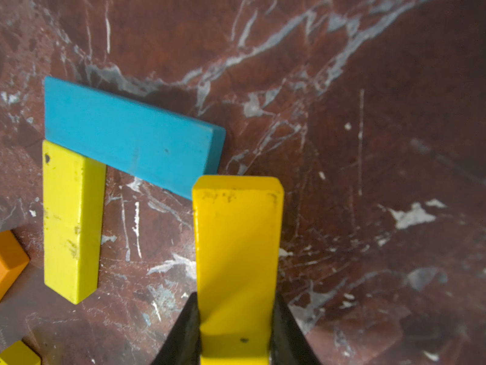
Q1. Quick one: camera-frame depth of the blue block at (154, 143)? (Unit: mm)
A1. The camera is 85 millimetres from the blue block at (154, 143).

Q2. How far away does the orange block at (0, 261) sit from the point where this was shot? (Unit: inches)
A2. Around 5.7 inches.

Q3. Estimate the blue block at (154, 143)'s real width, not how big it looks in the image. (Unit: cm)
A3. About 2.9 centimetres.

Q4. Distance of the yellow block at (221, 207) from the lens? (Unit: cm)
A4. It's about 6.5 centimetres away.

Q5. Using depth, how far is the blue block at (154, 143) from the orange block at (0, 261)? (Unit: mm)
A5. I'd say 162 millimetres.

